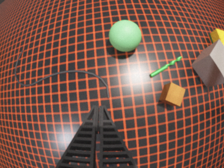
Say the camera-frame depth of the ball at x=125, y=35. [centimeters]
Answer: 16.1 cm
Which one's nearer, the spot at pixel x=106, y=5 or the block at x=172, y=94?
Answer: the block at x=172, y=94
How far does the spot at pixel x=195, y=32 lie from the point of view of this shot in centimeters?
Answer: 21.3 cm
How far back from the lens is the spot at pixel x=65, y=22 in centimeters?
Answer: 23.2 cm
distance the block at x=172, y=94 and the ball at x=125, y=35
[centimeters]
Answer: 11.8 cm
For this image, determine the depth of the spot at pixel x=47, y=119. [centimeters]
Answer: 20.0 cm
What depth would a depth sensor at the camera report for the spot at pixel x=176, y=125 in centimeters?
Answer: 18.6 cm
